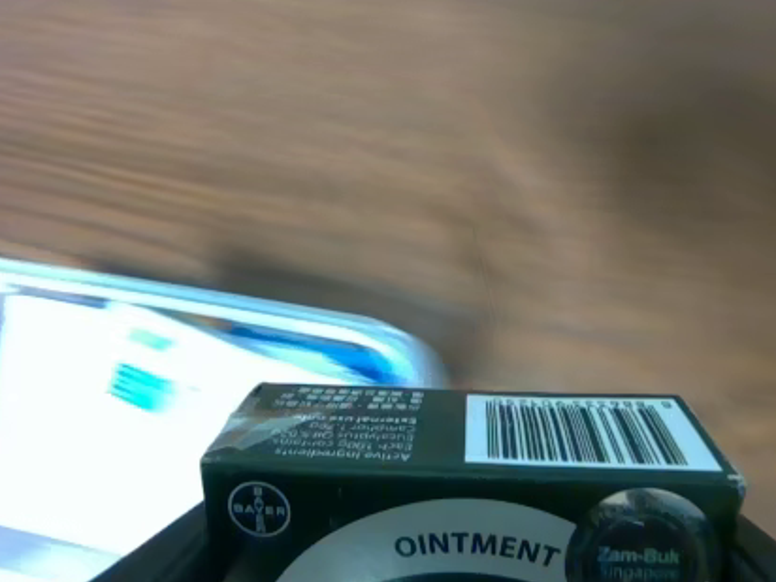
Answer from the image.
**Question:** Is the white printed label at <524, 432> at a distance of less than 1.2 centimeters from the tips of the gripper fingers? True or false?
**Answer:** False

